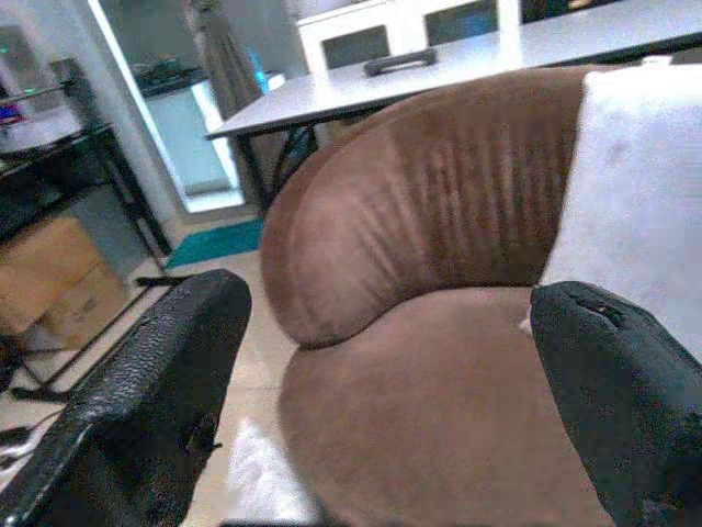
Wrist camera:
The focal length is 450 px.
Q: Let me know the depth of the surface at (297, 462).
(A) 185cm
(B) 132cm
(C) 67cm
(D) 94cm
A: C
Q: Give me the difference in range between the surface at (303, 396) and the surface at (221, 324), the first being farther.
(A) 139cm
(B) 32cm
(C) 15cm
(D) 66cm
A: D
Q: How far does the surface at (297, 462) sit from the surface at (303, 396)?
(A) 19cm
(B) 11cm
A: B
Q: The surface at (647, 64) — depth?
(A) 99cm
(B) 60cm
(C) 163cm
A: B
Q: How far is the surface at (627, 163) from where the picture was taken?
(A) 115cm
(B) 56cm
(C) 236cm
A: B
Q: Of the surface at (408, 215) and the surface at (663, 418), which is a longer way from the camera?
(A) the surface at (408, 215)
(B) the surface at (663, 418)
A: A
